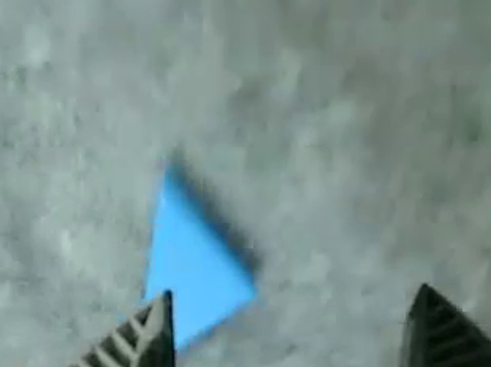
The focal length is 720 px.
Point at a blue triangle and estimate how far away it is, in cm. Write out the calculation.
Pixel: (198, 261)
Edges: (148, 279), (216, 231)
Apparent size = sqrt((216 - 148)^2 + (279 - 231)^2) = 83 px
Actual size: about 1.9 cm
Distance from the camera = focal length * actual size / apparent size = 720 * 1.9 / 83 = 16.5 cm
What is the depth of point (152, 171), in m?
0.154
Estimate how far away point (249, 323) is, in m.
0.165
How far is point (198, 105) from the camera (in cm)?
15.0
